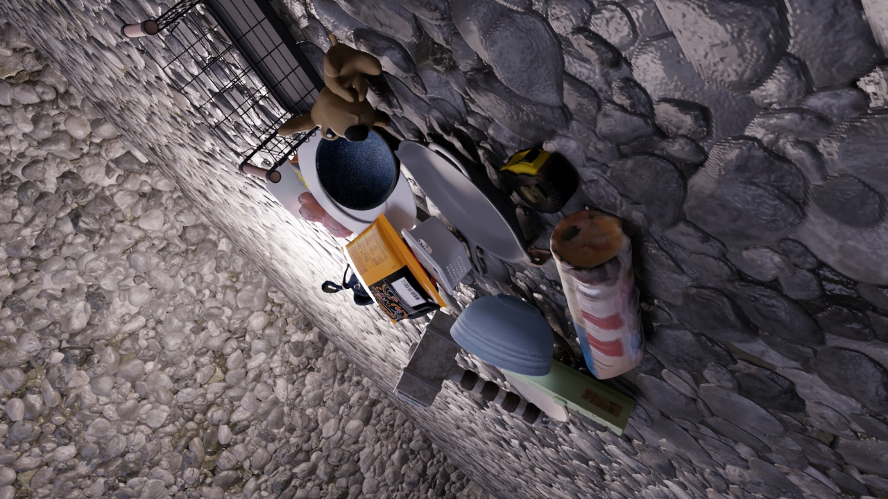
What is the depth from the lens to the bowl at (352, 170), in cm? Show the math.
Edge pixels: (316, 168), (399, 168)
Physical size across the line of sight: about 10.8 cm
Size in the image = 399 - 316 = 83 px
Focal length: about 640 px
Distance from the camera = focal length * physical size / size in the image = 640 * 10.8 / 83 = 83.3 cm
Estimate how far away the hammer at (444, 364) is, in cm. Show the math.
Edge pixels: (437, 311), (544, 424)
Physical size across the line of sight: about 29.6 cm
Size in the image = sqrt((544 - 437)^2 + (424 - 311)^2) = 156 px
Distance from the camera = focal length * physical size / size in the image = 640 * 29.6 / 156 = 121.4 cm
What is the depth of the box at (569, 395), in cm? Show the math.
Edge pixels: (500, 369), (623, 430)
Physical size across the line of sight: about 20.3 cm
Size in the image = sqrt((623 - 500)^2 + (430 - 369)^2) = 137 px
Distance from the camera = focal length * physical size / size in the image = 640 * 20.3 / 137 = 94.8 cm
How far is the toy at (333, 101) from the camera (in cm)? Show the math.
Edge pixels: (280, 125), (387, 125)
Physical size across the line of sight: about 11.9 cm
Size in the image = 387 - 280 = 107 px
Distance from the camera = focal length * physical size / size in the image = 640 * 11.9 / 107 = 71.2 cm
